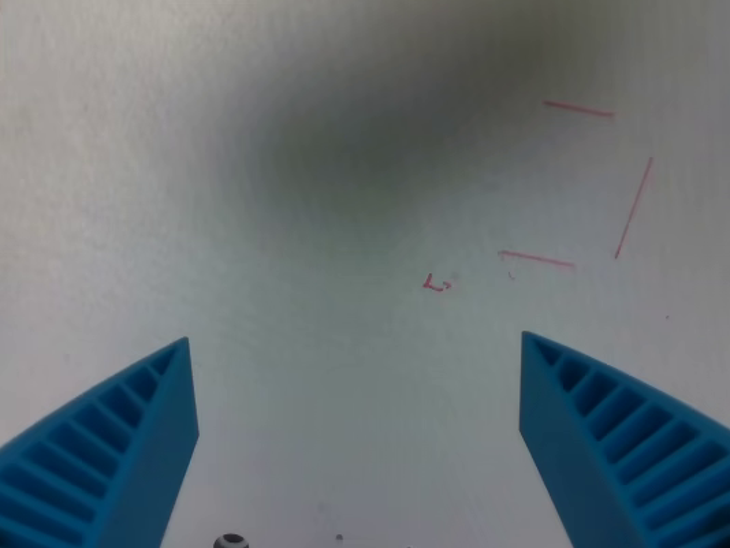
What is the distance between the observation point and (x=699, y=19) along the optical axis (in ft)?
1.27

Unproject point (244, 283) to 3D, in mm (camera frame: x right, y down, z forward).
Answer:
(-65, 5, 442)

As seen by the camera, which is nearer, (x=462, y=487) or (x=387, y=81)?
(x=387, y=81)

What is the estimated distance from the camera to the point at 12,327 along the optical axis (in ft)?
1.48

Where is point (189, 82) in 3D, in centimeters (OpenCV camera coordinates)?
(-8.4, -9.1, 39.7)

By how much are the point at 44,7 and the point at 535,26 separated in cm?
22.5

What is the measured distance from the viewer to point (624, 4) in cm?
38.6

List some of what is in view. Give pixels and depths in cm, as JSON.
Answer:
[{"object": "desk", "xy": [317, 126], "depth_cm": 40.7}]

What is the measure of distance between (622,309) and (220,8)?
0.843 ft

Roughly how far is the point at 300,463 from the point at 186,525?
8.6 centimetres

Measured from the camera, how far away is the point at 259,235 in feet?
1.41

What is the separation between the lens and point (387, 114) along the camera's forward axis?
0.41 meters

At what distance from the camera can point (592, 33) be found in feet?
1.28

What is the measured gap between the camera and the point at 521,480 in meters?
0.50

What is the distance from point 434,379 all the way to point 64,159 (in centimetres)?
22.9

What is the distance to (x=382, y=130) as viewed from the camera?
0.41 meters

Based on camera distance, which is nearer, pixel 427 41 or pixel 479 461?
pixel 427 41

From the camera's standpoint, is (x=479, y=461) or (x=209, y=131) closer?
(x=209, y=131)
